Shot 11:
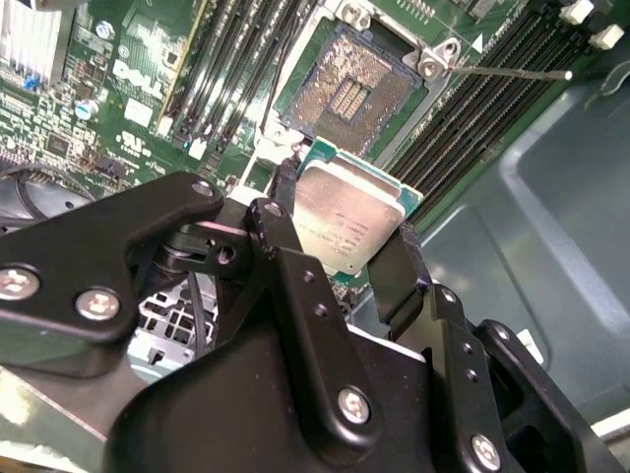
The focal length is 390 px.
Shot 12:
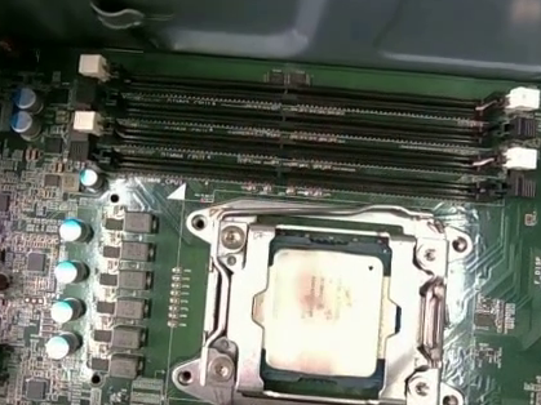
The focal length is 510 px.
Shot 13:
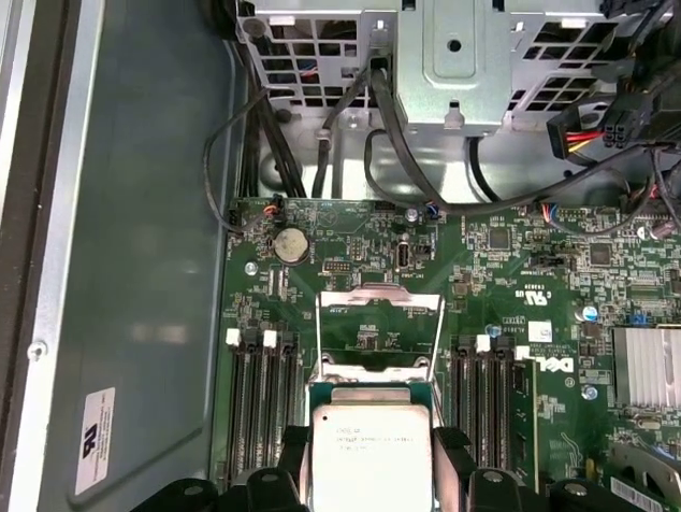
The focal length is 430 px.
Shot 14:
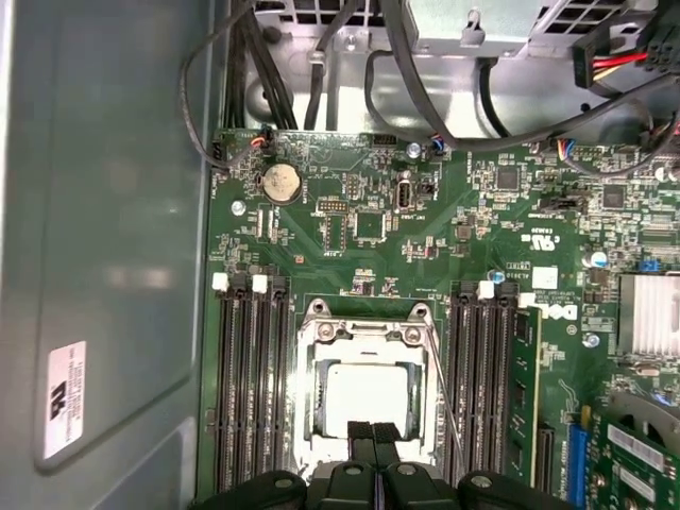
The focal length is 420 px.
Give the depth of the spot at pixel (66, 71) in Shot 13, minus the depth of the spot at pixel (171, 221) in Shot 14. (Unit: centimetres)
-7.9
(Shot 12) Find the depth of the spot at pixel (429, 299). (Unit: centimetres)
18.1
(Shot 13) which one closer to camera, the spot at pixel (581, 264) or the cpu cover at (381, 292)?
cpu cover at (381, 292)
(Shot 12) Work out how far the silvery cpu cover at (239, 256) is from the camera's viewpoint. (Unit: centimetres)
18.1
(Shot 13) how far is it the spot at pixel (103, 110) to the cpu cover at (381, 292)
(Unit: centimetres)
13.6
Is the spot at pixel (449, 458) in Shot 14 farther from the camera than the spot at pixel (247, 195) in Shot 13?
Nope.
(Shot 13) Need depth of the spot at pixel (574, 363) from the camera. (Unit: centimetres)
23.8
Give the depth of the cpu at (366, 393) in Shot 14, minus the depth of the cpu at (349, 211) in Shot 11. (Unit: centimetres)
7.3
